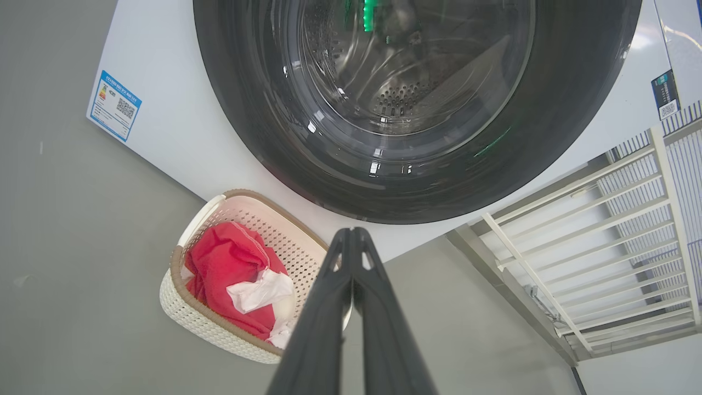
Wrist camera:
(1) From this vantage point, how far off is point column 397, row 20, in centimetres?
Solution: ~33.8 cm.
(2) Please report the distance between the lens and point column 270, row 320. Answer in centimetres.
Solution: ~44.0 cm.
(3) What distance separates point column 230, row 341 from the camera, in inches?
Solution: ~13.8 in.
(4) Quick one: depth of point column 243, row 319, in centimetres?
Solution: ~39.3 cm.
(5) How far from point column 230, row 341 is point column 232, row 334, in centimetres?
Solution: ~2.6 cm.
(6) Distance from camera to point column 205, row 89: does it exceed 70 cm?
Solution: No.
